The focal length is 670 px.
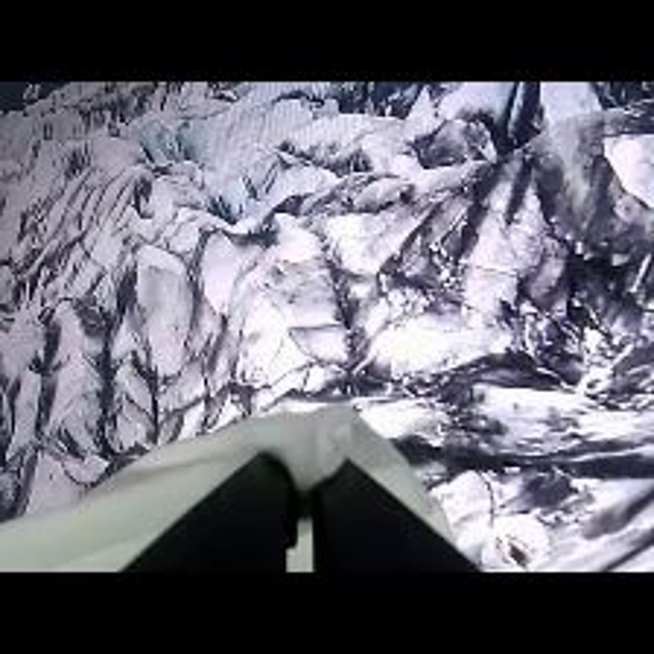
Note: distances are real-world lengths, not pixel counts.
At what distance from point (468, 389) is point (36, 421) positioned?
0.638 feet

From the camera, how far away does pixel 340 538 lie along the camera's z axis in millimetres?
109

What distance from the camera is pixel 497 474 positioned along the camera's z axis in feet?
0.794

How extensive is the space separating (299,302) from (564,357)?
0.103 metres

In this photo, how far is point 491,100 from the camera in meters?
0.259

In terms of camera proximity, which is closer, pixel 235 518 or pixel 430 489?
pixel 235 518

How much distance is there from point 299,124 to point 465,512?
0.172m

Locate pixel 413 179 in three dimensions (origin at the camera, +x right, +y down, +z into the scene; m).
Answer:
(0.051, -0.073, 0.265)

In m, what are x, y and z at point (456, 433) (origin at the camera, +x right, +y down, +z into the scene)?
(0.064, 0.026, 0.249)

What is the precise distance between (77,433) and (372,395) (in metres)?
0.136

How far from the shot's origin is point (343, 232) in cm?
27.2

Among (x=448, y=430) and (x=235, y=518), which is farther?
(x=448, y=430)

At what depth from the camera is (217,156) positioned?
29.6 centimetres

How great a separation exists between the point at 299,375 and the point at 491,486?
0.085m

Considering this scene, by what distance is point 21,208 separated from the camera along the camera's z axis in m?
0.327

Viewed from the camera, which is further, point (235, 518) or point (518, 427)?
point (518, 427)

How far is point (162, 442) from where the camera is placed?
0.289 meters

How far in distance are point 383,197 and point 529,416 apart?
0.335ft

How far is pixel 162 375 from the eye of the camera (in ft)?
0.959

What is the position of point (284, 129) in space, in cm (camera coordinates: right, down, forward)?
(0.0, -10.0, 28.6)

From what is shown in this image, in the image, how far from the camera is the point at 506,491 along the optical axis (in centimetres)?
24.0
